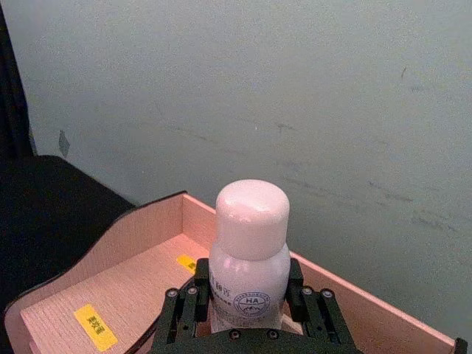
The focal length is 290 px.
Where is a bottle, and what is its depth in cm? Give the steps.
Pixel: (249, 256)
Opposite edges: (209, 256), (289, 255)
Size in the image = √((289 - 209)² + (256 - 255)²) = 80 px
Actual size ≈ 3.8 cm
Distance from the camera = focal length × actual size / size in the image = 290 × 3.8 / 80 = 13.8 cm
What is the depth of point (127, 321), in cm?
23.9
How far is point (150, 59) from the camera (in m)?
0.433
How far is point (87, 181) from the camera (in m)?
0.649
